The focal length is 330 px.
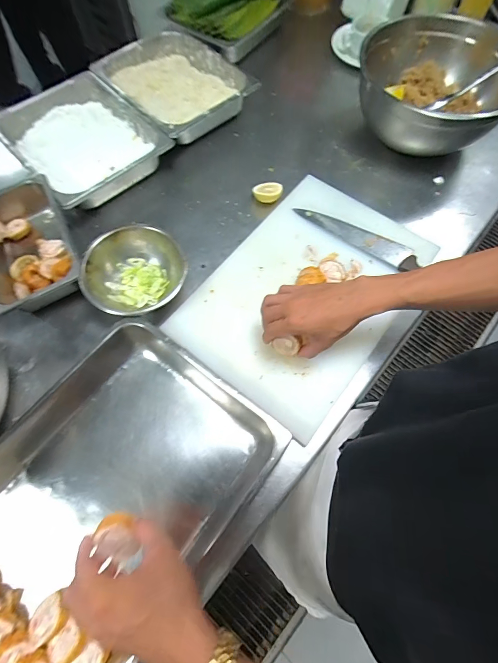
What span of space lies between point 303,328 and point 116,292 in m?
0.36

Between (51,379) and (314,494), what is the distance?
458 millimetres

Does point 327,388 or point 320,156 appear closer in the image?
point 327,388

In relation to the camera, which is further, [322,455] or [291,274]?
[291,274]

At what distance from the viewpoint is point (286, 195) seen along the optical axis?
0.69 meters

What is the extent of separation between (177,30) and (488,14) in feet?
2.89

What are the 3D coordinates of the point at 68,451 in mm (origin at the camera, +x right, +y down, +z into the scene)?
(-282, 188, 513)

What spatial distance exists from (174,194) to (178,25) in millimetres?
568

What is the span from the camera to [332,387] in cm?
52.6

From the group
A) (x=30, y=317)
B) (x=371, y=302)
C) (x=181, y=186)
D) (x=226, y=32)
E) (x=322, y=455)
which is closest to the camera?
(x=371, y=302)

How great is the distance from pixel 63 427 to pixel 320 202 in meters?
0.62

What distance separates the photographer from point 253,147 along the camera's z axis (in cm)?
77.9

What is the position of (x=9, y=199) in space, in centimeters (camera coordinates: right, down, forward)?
(-50.9, -28.2, 69.8)

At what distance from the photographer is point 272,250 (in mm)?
622

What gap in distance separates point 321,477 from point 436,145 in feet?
2.27

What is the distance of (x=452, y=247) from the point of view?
63.6 centimetres

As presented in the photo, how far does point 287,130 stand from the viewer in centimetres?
80.3

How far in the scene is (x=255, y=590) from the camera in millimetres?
1219

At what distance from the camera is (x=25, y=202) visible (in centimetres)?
71.2

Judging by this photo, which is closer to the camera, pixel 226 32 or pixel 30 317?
pixel 30 317

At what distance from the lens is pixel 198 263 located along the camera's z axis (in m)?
0.63

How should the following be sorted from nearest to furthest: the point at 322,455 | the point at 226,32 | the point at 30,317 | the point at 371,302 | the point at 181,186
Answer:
the point at 371,302
the point at 322,455
the point at 30,317
the point at 181,186
the point at 226,32

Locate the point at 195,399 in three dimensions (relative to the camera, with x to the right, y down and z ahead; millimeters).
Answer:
(-87, 110, 530)
